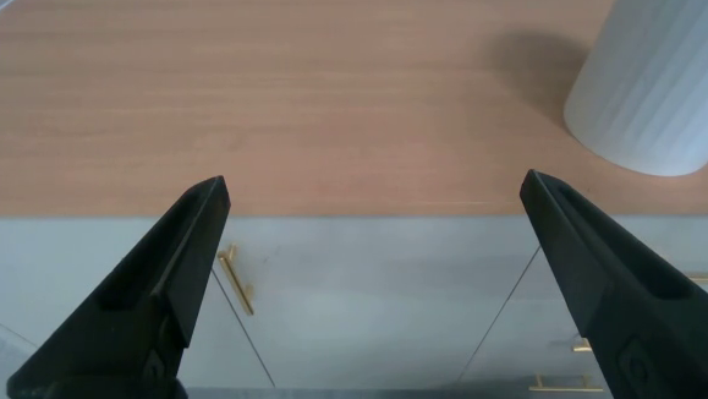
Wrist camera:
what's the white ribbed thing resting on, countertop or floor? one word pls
Countertop
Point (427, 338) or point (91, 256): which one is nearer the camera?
point (91, 256)
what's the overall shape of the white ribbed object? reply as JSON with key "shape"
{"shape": "cylindrical"}
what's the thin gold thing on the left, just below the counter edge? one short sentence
It's a gold bar handle on a cabinet door.
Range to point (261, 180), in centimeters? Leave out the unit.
38.9
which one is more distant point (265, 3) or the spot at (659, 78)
point (265, 3)
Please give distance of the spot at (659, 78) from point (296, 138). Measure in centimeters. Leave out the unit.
33.5
